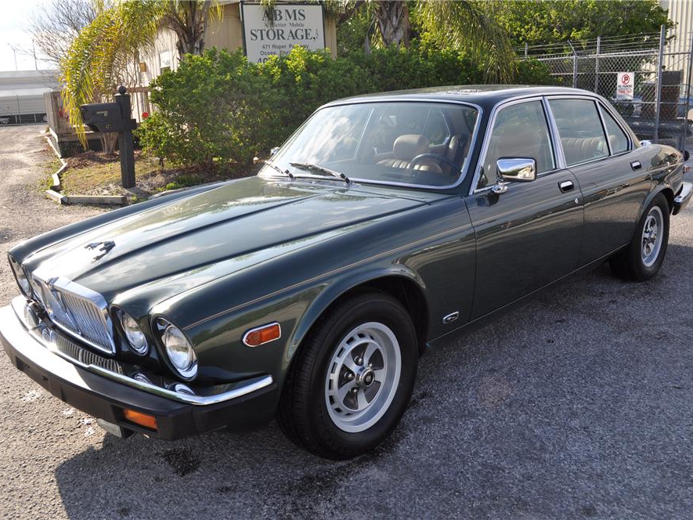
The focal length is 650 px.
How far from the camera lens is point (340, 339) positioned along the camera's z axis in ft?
9.20

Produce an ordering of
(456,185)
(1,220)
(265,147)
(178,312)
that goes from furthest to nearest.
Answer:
(265,147) → (1,220) → (456,185) → (178,312)

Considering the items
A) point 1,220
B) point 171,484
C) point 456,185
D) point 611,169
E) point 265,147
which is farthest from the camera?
point 265,147

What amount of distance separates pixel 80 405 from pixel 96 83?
1080 cm

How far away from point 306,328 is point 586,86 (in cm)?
1534

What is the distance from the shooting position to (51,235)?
364 cm

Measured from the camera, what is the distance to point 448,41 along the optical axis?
13113 mm

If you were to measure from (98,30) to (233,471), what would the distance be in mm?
11223

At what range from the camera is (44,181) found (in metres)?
12.1

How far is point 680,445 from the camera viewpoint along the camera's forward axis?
305cm

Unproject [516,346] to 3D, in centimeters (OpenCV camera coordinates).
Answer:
(110, 56, 420)

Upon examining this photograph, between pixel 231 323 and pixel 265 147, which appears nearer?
pixel 231 323

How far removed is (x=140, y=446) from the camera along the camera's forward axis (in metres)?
3.18

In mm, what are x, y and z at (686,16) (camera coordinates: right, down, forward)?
(14695, -10547, 28152)

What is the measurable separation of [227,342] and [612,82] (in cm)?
1622

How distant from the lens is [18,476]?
2.97m

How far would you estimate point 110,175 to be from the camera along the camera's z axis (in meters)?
11.6

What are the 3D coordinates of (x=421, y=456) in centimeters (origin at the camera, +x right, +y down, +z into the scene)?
(35, 91, 301)

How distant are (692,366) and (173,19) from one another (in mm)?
11640

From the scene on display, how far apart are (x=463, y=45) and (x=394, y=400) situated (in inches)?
438

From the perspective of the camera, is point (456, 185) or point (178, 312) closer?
point (178, 312)

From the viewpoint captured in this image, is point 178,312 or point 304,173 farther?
point 304,173

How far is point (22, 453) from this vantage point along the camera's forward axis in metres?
3.15
